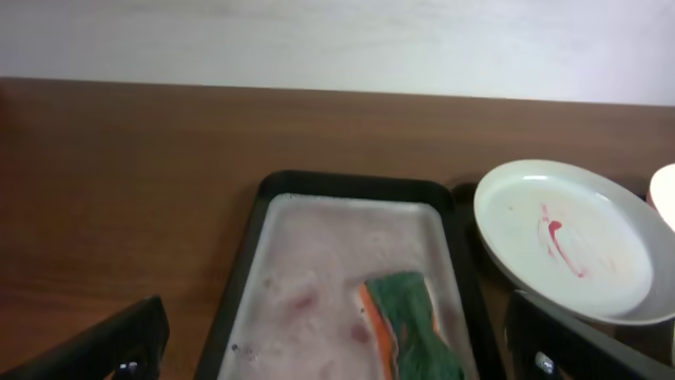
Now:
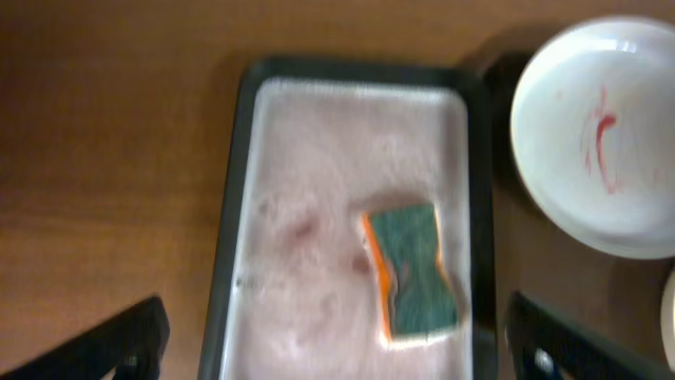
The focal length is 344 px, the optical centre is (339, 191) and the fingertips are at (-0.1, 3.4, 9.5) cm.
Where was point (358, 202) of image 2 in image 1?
[354, 279]
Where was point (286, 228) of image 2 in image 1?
[287, 300]
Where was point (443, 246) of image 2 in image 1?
[438, 318]
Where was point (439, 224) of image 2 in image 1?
[431, 297]
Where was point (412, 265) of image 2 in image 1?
[410, 322]
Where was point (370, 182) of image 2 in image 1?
[365, 264]
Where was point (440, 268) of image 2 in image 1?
[439, 335]
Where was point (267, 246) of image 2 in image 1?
[267, 315]
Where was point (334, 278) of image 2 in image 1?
[333, 346]
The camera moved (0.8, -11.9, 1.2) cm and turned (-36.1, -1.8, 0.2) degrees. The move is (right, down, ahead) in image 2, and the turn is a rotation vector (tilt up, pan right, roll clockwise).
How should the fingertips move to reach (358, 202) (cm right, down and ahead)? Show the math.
Match in image 1: (354, 279)
Lens distortion: small
Corrected for the turn = (354, 279) rotated by (36.1, 1.8, -0.2) degrees = (366, 54)
Shift in y = 54 − 202 = -148 px
Pixels from centre = 54 − 191 = -137 px
Depth = (focal length × move down − pixels from centre × move ahead) ÷ shift = (344 × (-11.9) − (-137) × 1.2) ÷ (-148) = (-4093.6 − (-164.4)) ÷ (-148) = -3929.2 ÷ (-148) = 26.5 cm
Right of the camera = (x − centre x) × depth ÷ focal length = (358 − 339) × 26.5 ÷ 344 = 1.5 cm
Down from the camera = (y − centre y) × depth ÷ focal length = (202 − 191) × 26.5 ÷ 344 = 0.8 cm
From the fingertips = (right, down, depth) − fingertips = (1.5, 0.8, 26.5) − (-0.1, 3.4, 9.5) = (1.6, -2.6, 17.0) cm
Between the fingers? no
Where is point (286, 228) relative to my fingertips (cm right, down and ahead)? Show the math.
Match in image 1: (287, 300)
Lens distortion: small
Corrected for the turn = (287, 300) rotated by (36.1, 1.8, -0.2) degrees = (298, 76)
Shift in y = 76 − 228 = -152 px
Pixels from centre = 76 − 191 = -115 px
Depth = (focal length × move down − pixels from centre × move ahead) ÷ shift = (344 × (-11.9) − (-115) × 1.2) ÷ (-152) = (-4093.6 − (-138)) ÷ (-152) = -3955.6 ÷ (-152) = 26.0 cm
Right of the camera = (x − centre x) × depth ÷ focal length = (286 − 339) × 26.0 ÷ 344 = -4.0 cm
Down from the camera = (y − centre y) × depth ÷ focal length = (228 − 191) × 26.0 ÷ 344 = 2.8 cm
From the fingertips = (right, down, depth) − fingertips = (-4.0, 2.8, 26.0) − (-0.1, 3.4, 9.5) = (-3.9, -0.6, 16.5) cm
Between the fingers? no
